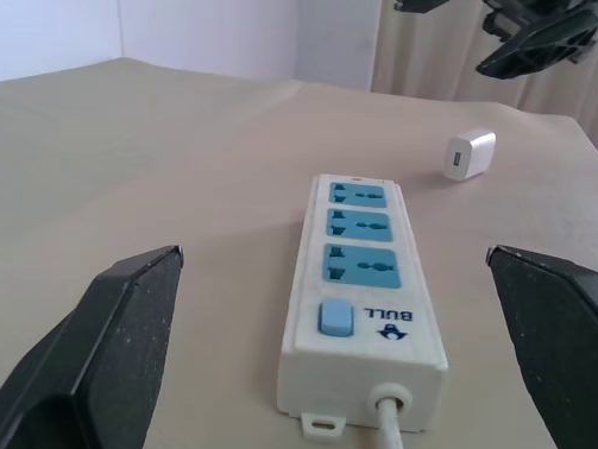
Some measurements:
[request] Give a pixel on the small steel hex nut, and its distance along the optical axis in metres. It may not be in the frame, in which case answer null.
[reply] null
[request] Give the pixel coordinates of the strip. It may not be in the frame, in which case answer null.
[reply] 360,288
[request] Tell me the distance from the viewpoint to the surface at 132,358.
[reply] 0.074 m
[request] I need to know: is the white charger over 0.29 m from the camera? Write 1 for yes and 0 for no. It may not be in the frame, in which case answer null.
[reply] 1
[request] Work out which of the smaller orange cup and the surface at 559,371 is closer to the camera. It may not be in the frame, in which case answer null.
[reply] null
